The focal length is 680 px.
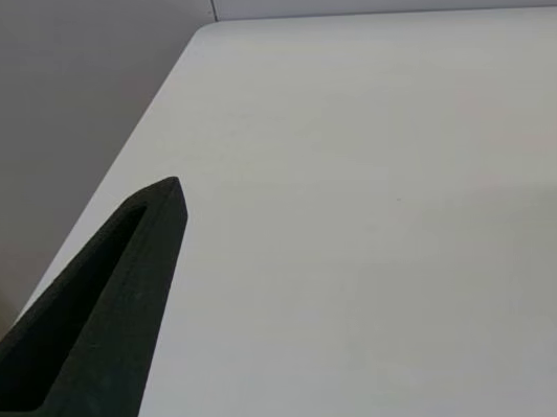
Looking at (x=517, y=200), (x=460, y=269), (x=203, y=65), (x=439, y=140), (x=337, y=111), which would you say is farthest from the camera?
(x=203, y=65)

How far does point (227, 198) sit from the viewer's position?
49.2 cm

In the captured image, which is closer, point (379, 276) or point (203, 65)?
point (379, 276)

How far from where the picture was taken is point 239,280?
0.426 m

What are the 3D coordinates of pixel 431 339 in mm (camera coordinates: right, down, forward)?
(85, 73, 365)

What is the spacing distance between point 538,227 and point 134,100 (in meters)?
0.527

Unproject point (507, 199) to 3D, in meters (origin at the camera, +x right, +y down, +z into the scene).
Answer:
(0.157, -0.007, 0.445)

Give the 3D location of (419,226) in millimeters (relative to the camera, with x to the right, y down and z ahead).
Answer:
(94, 12, 438)

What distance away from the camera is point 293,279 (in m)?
0.418

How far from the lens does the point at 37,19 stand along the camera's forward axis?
2.515 ft

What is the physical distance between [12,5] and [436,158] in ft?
1.652

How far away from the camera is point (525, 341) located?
0.353m

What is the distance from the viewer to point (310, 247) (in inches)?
17.31

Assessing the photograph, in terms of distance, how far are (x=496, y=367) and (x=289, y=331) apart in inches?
4.63

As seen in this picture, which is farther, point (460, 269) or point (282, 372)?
point (460, 269)

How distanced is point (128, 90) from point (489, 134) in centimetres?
44.8

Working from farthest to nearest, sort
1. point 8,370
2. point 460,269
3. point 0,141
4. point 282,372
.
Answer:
1. point 0,141
2. point 460,269
3. point 282,372
4. point 8,370

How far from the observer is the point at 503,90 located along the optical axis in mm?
554

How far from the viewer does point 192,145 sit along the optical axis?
1.805 feet

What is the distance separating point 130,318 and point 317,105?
0.490 metres

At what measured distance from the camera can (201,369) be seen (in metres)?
0.377

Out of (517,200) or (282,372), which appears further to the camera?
(517,200)

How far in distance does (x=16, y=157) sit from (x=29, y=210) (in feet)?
0.278
